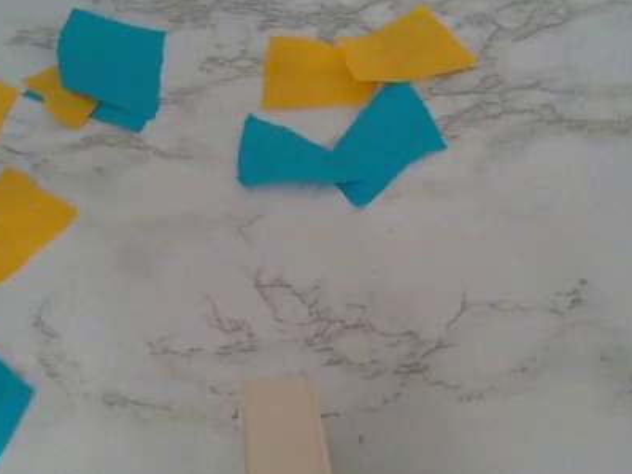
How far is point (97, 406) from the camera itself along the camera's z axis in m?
0.258

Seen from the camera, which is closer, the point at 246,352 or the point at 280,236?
the point at 246,352

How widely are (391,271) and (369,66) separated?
0.392ft

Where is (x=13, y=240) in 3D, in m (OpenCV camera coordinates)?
(-0.146, 0.002, 0.300)

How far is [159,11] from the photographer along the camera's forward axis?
0.373 metres

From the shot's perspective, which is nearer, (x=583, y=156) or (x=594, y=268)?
(x=594, y=268)

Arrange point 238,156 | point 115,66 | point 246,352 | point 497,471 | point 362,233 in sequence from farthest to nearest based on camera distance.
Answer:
1. point 115,66
2. point 238,156
3. point 362,233
4. point 246,352
5. point 497,471

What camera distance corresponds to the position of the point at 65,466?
246 mm

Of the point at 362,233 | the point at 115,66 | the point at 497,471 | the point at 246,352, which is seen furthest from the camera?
the point at 115,66

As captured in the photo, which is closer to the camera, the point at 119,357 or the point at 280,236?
the point at 119,357

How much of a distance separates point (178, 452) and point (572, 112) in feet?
0.824

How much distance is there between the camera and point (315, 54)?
0.350 metres

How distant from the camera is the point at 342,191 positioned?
0.306 m

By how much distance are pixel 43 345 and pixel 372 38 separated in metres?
0.232

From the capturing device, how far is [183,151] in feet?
1.058

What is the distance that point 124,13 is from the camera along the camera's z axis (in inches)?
14.74

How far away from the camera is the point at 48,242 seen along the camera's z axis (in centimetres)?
29.9

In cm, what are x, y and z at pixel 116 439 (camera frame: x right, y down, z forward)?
(-8.3, 8.4, 25.1)

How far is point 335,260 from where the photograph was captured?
0.945 feet

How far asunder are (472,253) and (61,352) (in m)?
0.190

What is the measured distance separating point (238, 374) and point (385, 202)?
0.351ft

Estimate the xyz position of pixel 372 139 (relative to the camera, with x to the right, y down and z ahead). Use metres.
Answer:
(0.028, -0.048, 0.320)

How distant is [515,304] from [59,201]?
223 millimetres
